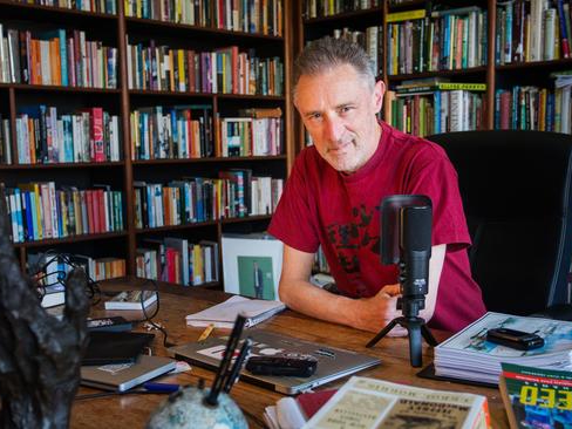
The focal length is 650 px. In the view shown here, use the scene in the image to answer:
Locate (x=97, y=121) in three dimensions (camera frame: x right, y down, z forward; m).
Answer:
(-0.90, -0.45, 3.12)

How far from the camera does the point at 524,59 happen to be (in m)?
3.05

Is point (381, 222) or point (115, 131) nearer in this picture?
point (381, 222)

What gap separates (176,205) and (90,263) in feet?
1.83

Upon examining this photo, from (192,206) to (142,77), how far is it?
28.8 inches

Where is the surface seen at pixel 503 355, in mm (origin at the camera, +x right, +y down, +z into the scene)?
(334, 217, 1004)

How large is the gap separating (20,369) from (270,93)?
336 cm

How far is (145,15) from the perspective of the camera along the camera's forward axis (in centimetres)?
324

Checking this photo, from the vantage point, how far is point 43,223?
300 cm

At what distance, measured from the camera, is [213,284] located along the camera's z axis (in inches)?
146

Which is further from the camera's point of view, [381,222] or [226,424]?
[381,222]

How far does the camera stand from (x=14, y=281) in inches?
24.6

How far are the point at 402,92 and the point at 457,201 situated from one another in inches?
80.8

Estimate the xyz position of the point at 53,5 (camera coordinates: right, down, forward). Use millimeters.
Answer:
(-1029, -925, 2893)

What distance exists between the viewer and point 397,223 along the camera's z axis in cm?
112

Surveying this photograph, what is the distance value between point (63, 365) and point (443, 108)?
295cm

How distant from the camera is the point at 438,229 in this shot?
4.83 feet

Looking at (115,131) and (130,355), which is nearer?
(130,355)

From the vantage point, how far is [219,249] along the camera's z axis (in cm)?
366

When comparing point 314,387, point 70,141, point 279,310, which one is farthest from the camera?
point 70,141

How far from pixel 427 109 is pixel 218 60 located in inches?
46.0

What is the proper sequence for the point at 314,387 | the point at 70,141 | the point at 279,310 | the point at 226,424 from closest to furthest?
the point at 226,424 < the point at 314,387 < the point at 279,310 < the point at 70,141

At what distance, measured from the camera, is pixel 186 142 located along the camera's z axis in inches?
138
